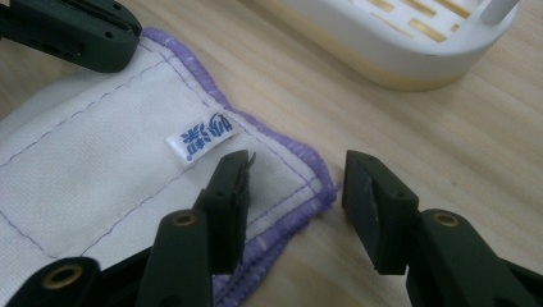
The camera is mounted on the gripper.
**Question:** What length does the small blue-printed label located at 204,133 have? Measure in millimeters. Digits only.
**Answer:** 26

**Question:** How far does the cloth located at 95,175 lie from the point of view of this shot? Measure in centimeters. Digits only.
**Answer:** 10.8

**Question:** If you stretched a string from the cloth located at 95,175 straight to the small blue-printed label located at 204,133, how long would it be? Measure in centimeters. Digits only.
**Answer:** 4.5

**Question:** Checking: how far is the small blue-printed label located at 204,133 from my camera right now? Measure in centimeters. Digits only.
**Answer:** 11.0

